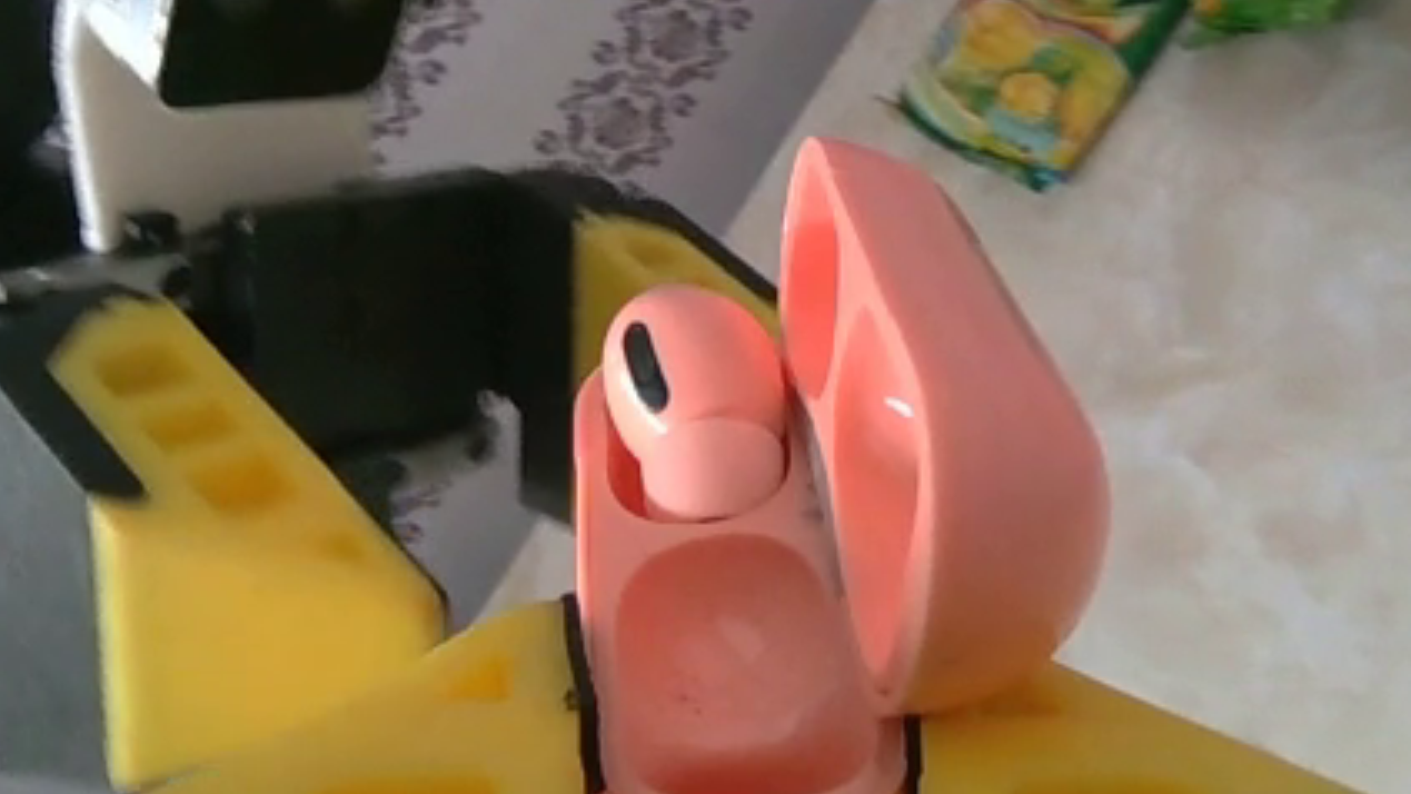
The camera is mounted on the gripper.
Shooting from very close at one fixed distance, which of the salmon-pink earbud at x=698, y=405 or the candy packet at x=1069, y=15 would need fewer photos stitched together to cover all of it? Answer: the salmon-pink earbud
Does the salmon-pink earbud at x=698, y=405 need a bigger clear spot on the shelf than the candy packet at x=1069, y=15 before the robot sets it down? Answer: no
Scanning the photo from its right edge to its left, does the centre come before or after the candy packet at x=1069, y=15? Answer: after
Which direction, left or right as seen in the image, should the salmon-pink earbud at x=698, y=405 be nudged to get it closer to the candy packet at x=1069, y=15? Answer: right
